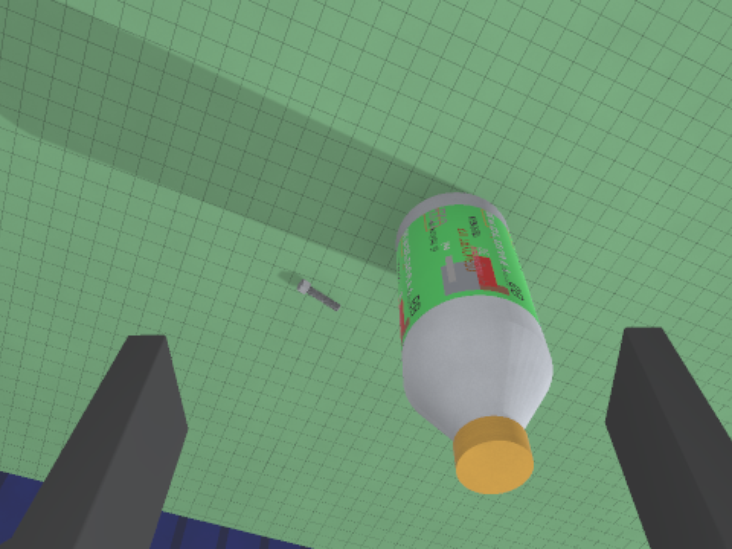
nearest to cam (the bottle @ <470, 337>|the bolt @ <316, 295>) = bottle
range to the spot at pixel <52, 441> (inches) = 19.7
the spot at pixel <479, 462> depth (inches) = 10.5
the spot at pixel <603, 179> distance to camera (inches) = 15.3
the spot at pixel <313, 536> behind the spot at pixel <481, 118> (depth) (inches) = 7.4
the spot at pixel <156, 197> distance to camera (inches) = 15.6
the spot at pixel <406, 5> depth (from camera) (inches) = 13.4
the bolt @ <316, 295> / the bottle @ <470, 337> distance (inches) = 6.0
